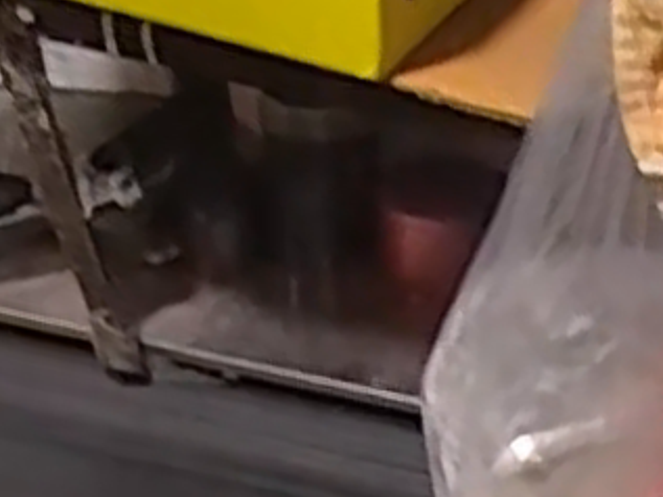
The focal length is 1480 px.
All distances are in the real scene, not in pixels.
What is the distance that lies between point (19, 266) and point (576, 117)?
55.6cm

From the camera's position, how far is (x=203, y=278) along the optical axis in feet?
3.618

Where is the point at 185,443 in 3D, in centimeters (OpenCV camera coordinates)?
(-9.6, 13.1, 100.5)

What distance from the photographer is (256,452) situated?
973mm

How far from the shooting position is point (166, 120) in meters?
1.079

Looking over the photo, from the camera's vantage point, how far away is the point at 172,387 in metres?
1.029

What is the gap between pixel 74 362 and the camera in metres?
1.057

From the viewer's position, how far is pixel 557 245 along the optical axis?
0.722 metres

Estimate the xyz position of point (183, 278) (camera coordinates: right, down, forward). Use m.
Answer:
(-0.105, 0.022, 1.094)

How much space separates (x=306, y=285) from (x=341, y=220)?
2.41 inches

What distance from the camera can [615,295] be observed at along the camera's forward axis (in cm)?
73.4

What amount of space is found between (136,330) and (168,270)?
0.249 ft

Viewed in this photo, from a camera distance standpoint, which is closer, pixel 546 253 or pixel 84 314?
pixel 546 253

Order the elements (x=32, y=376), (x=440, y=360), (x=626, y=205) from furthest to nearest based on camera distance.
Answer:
(x=32, y=376) → (x=440, y=360) → (x=626, y=205)

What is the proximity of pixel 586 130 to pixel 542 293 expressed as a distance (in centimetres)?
8.7

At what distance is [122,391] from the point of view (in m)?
1.035

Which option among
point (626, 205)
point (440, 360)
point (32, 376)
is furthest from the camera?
point (32, 376)

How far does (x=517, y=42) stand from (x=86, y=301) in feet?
1.216

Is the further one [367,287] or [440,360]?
[367,287]

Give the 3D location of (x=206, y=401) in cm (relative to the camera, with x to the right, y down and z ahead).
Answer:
(-8.4, 10.5, 102.4)

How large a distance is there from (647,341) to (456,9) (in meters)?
0.241

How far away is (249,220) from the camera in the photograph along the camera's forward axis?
1.102 meters

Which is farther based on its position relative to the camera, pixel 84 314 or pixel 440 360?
pixel 84 314
